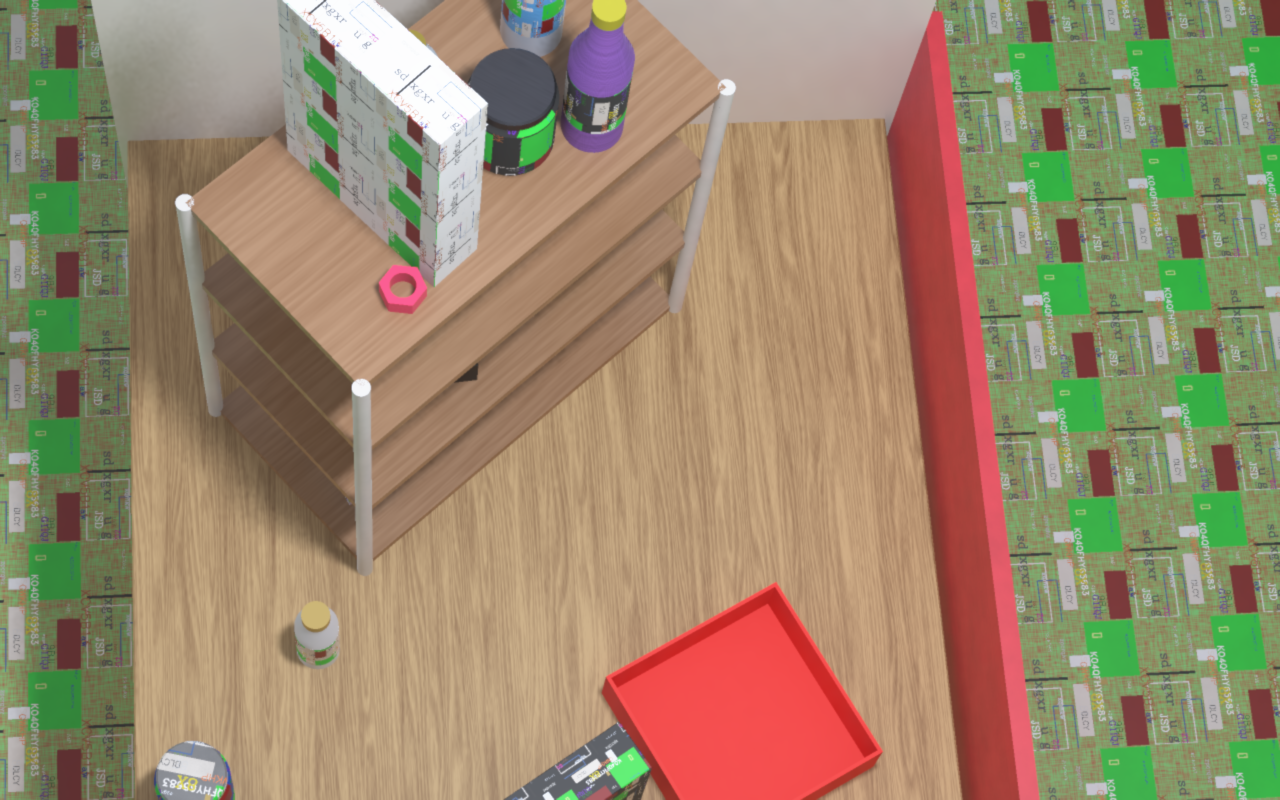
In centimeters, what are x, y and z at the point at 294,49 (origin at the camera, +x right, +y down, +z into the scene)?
(-29.8, -30.3, 251.6)

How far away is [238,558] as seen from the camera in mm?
3148

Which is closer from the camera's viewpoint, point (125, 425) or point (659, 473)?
point (659, 473)

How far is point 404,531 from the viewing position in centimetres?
316.1

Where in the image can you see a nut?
[402, 276]

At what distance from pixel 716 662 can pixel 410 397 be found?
519 mm

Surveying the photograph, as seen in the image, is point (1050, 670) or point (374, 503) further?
point (1050, 670)

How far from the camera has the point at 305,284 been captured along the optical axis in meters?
2.684

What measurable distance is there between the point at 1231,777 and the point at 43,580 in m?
1.570

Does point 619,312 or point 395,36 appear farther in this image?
point 619,312

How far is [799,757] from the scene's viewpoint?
3.116 metres

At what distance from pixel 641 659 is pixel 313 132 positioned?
2.429 ft

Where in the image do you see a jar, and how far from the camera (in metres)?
(516, 110), 2.647 metres

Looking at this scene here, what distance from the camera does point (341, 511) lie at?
316.3cm

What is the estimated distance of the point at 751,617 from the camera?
3.168 m

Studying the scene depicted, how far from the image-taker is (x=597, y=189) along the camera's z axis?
2.743 m

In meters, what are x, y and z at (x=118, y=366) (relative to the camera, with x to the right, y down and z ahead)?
(-0.697, -0.045, 3.891)

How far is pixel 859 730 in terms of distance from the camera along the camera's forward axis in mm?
3088

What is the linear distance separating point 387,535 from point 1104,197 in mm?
1393
